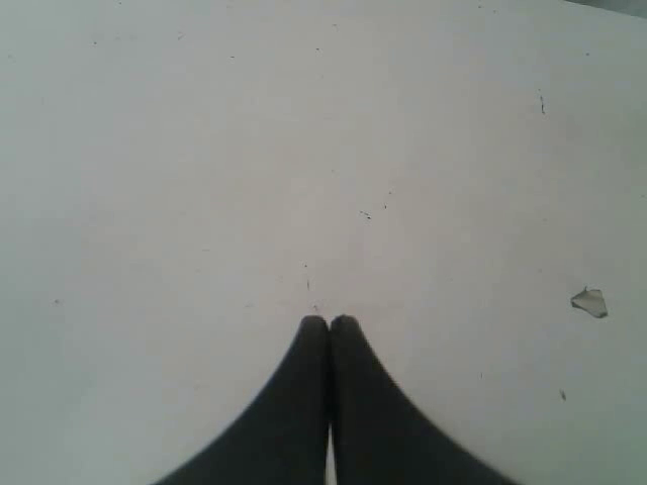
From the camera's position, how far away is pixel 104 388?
0.226 meters

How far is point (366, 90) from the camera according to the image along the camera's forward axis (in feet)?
1.427

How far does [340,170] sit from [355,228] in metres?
0.058

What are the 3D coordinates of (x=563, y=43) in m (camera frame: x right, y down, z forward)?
(0.265, -0.194, 0.552)

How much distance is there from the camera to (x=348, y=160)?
36.5cm

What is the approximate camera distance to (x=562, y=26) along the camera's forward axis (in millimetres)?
587

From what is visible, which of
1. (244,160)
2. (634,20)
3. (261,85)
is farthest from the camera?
(634,20)

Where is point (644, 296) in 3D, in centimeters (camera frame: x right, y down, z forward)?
(19.6, 4.7, 30.6)

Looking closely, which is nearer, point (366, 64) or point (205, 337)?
point (205, 337)

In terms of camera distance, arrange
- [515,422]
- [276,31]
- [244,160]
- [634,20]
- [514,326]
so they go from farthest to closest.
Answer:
[634,20] > [276,31] > [244,160] > [514,326] > [515,422]

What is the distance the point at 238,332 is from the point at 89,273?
0.286 ft

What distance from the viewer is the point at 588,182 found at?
382mm

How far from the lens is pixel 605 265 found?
321 millimetres

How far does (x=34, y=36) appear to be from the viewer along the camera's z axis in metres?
0.430

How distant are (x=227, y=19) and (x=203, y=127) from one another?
18.2 cm

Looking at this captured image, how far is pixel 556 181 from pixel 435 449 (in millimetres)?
356

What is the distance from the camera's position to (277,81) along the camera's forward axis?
428 millimetres

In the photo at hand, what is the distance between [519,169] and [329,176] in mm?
150

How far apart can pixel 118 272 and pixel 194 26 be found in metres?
0.298

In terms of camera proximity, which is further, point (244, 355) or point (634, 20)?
point (634, 20)

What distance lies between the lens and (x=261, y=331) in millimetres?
255

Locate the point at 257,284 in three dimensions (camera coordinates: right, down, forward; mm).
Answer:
(-36, 36, 275)

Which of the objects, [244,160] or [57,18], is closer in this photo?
[244,160]
